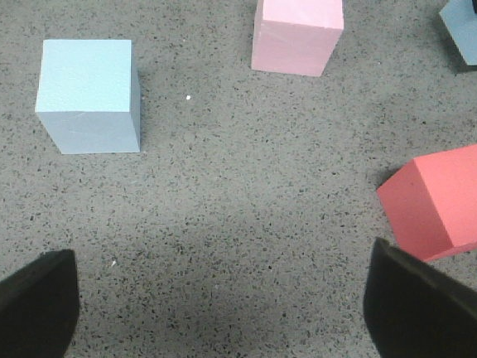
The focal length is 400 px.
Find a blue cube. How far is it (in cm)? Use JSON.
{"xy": [87, 107], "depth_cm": 26.5}
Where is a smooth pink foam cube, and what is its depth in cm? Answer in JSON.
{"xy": [297, 32], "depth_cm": 31.4}
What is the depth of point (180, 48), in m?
0.364
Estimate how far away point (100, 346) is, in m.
0.266
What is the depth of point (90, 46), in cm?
28.4
